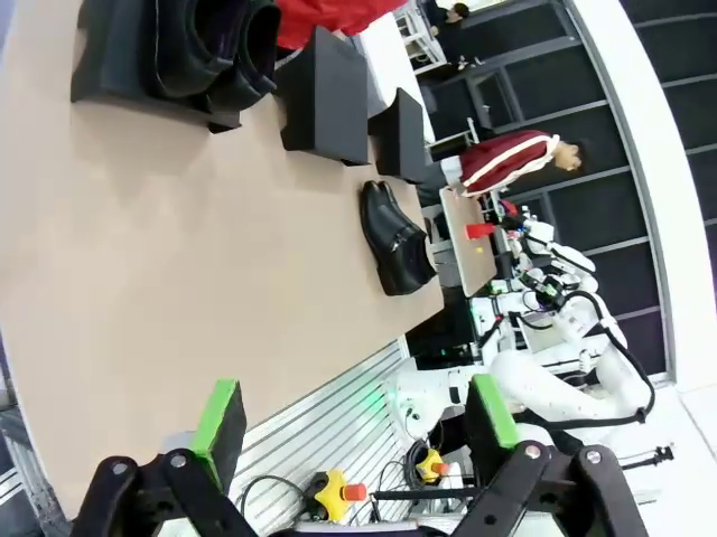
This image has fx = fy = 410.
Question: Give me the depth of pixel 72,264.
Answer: 12.6 inches

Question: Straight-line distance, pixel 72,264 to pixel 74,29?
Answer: 11.2 inches

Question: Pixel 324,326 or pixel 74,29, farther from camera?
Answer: Pixel 324,326

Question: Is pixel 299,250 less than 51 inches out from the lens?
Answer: Yes

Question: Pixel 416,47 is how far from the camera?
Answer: 145.8 inches

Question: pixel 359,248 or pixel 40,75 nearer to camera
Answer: Pixel 40,75

